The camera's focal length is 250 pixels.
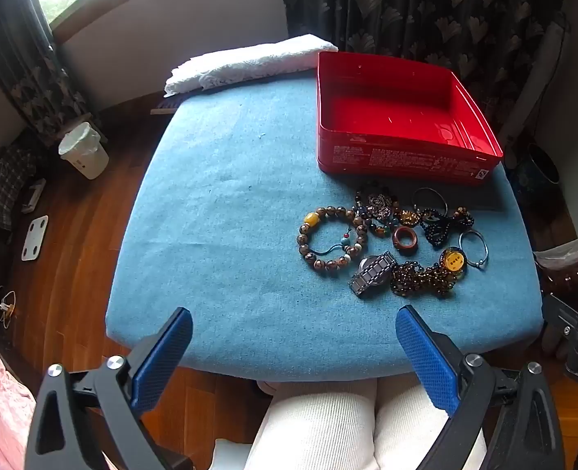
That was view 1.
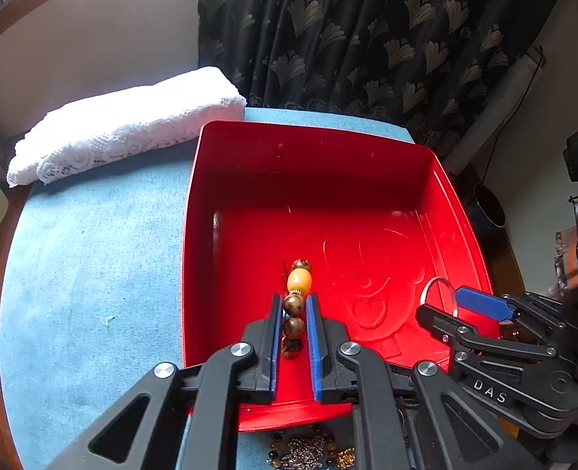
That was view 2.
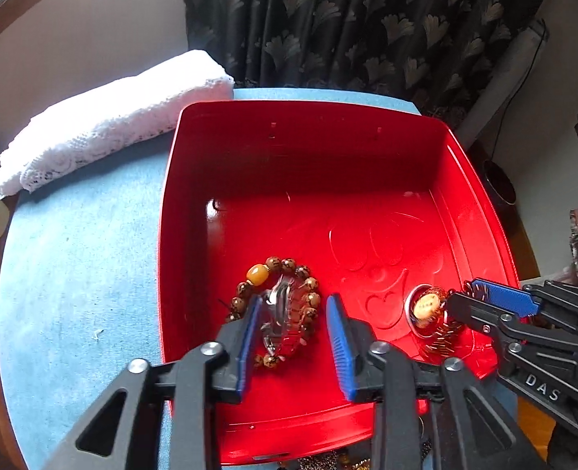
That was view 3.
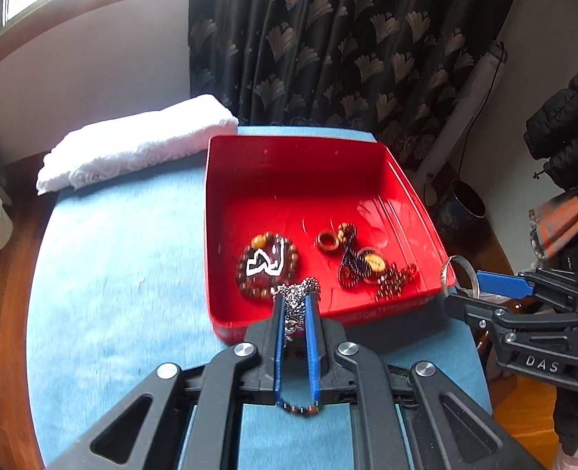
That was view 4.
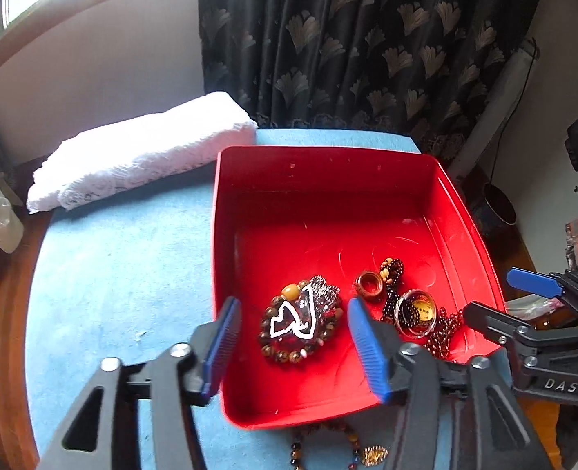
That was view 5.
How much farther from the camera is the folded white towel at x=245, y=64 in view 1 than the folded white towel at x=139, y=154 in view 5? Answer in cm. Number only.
14.5
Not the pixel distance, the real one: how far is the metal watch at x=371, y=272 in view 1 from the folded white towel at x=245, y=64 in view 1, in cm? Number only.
42.6
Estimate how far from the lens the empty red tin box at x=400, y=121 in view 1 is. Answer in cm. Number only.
34.3
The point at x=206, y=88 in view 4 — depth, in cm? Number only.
79.5
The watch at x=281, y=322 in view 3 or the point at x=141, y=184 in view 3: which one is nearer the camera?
watch at x=281, y=322 in view 3
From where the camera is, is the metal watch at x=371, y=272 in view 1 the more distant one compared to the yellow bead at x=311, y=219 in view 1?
nope
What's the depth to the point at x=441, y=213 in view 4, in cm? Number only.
99.7
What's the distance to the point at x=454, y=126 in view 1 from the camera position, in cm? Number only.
33.7
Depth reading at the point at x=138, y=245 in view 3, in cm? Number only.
17.9
